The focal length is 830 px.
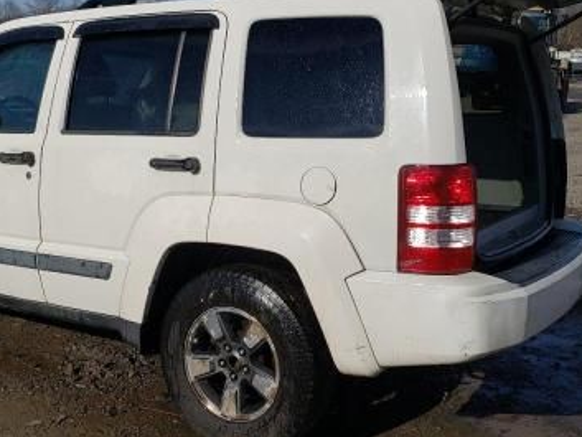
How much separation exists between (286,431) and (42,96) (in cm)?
201

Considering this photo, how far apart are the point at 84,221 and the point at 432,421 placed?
1900 millimetres

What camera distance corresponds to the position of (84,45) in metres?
4.00

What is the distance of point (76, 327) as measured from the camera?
4.14 meters

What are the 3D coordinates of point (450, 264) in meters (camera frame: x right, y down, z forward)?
(0.60, 0.17, 3.11)

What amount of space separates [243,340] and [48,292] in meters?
1.11

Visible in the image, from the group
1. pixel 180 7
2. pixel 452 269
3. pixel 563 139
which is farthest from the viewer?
pixel 563 139

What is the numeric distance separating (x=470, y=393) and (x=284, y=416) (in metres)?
1.32

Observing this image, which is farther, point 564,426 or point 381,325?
point 564,426

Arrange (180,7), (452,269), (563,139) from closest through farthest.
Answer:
(452,269)
(180,7)
(563,139)

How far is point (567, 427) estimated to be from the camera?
157 inches

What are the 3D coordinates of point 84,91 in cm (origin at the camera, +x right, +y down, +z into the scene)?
(-99, -61, 397)

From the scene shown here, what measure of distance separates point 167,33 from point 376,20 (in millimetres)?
1046

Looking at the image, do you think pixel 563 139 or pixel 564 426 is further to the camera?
pixel 563 139

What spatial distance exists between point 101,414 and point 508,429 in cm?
194

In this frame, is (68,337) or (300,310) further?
(68,337)

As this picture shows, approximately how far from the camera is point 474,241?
10.4ft

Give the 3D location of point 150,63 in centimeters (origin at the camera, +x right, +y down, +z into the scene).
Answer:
(-64, -71, 379)

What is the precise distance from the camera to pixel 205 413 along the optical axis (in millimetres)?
3665

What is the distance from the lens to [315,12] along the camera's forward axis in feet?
11.0

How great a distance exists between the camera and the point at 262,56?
136 inches

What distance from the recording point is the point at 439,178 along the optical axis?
3049mm

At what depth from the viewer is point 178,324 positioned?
367 cm
